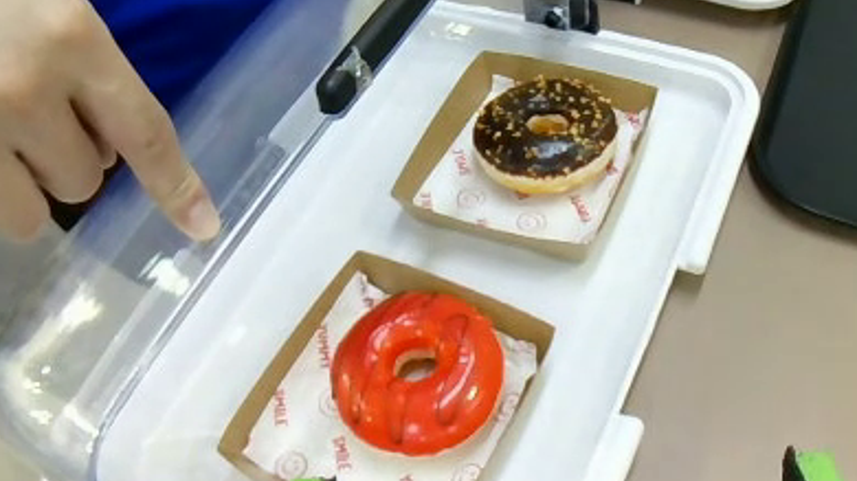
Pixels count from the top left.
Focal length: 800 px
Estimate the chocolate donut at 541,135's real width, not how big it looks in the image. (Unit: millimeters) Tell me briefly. The true width of the chocolate donut at 541,135 is 92 millimeters.
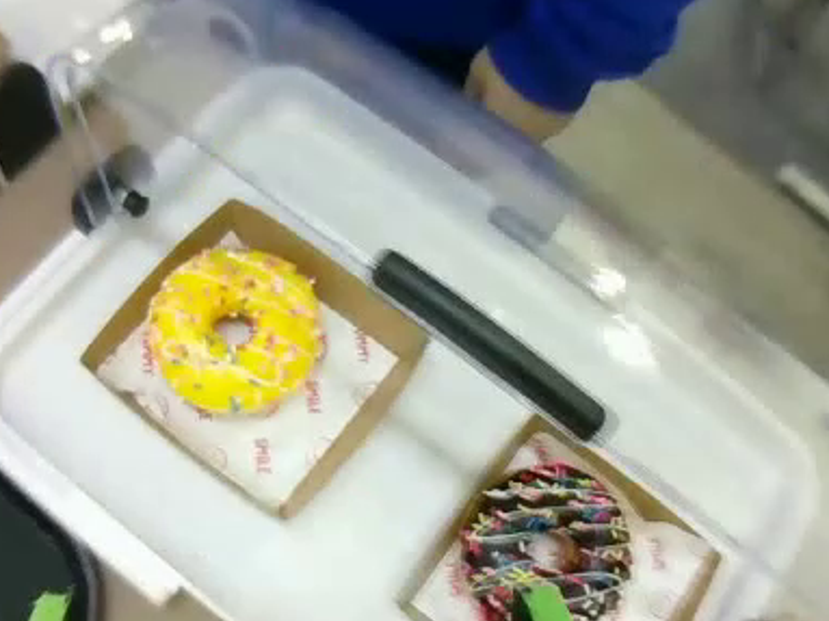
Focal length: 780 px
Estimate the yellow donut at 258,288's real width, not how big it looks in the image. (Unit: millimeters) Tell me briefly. The true width of the yellow donut at 258,288 is 91 millimeters.
